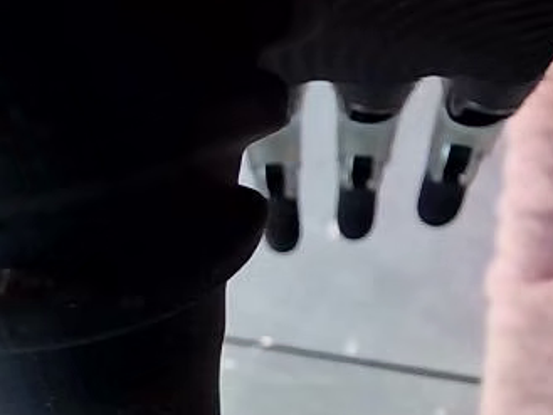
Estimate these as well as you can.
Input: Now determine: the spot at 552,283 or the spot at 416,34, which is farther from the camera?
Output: The spot at 552,283.
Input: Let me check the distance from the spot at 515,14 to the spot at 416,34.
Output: 13 millimetres.
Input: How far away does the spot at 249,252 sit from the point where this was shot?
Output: 64 millimetres.
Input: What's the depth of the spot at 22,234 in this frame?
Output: 50 millimetres.
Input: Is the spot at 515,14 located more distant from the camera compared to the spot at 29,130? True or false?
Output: True.
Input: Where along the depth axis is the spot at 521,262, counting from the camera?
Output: 234 millimetres.
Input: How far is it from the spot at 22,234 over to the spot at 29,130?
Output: 11 millimetres.
